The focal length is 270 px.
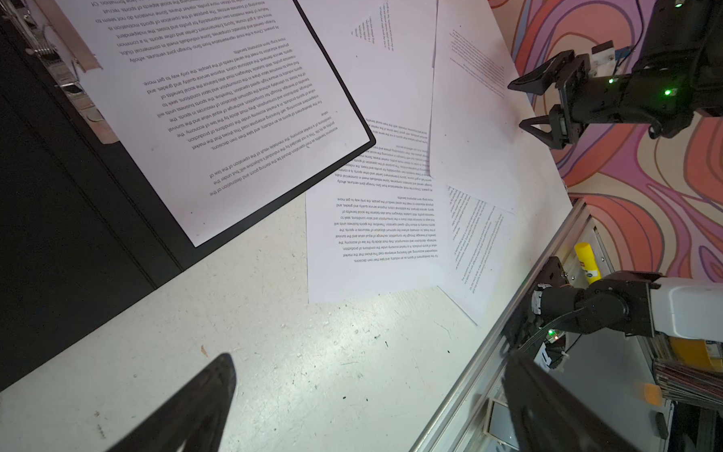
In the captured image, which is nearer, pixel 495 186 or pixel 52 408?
pixel 52 408

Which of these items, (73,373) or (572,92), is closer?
(73,373)

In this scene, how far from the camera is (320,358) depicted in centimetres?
26.6

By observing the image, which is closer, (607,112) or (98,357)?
(98,357)

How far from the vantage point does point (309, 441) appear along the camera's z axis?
0.25 m

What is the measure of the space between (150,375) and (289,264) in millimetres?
123

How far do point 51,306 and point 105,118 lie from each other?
0.416 feet

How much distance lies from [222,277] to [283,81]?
0.19 meters

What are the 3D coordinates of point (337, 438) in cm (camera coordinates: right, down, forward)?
(-2.3, 18.9, 26.5)

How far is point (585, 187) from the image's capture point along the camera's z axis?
585 millimetres

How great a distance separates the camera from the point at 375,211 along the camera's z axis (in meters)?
0.32

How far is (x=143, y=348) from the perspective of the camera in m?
0.20

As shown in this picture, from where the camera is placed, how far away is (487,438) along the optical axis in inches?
14.13

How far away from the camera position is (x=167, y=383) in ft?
0.68

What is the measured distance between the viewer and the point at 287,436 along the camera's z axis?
0.24m

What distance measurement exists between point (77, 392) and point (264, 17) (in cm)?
33.2

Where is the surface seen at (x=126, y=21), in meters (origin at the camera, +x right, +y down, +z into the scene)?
(-0.192, -0.157, 0.219)

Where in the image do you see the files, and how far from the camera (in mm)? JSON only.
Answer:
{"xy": [212, 104], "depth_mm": 244}
